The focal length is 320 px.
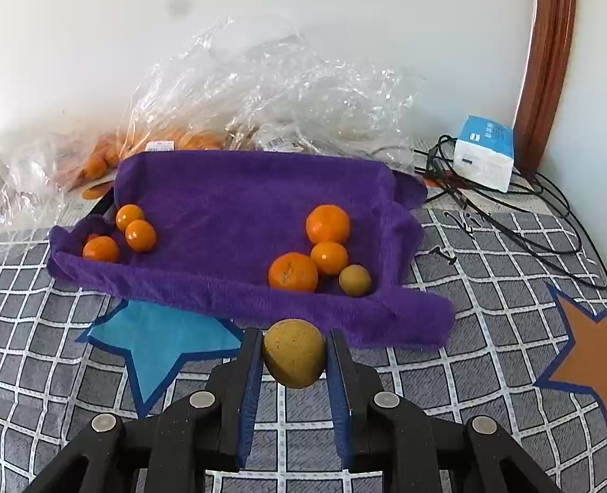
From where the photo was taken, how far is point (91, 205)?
1.266 feet

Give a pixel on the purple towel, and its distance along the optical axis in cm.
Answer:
(246, 198), 37.1 cm

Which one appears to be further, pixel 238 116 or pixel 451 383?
pixel 238 116

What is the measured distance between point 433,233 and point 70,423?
384 millimetres

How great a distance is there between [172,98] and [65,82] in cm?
24.1

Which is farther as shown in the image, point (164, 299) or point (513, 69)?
point (513, 69)

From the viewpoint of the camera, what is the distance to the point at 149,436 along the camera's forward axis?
6.2cm

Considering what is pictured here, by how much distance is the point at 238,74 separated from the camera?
1.377 ft

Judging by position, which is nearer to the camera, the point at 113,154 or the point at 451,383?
the point at 451,383

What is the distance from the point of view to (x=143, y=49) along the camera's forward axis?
0.403 metres

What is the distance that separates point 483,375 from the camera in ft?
0.690

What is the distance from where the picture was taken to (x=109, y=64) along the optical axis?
40.8 cm

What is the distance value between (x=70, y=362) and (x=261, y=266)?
202 millimetres

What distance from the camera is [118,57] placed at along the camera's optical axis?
0.403 m

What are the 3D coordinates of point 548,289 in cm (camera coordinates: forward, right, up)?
(26.8, 25.8, -4.3)

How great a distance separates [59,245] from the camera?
267mm

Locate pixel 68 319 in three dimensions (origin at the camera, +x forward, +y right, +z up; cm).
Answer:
(25.2, -23.0, -7.0)

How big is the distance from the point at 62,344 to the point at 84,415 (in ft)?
0.275

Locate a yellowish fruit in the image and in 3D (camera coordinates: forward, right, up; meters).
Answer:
[294, 351], at (0.103, -0.003, -0.035)
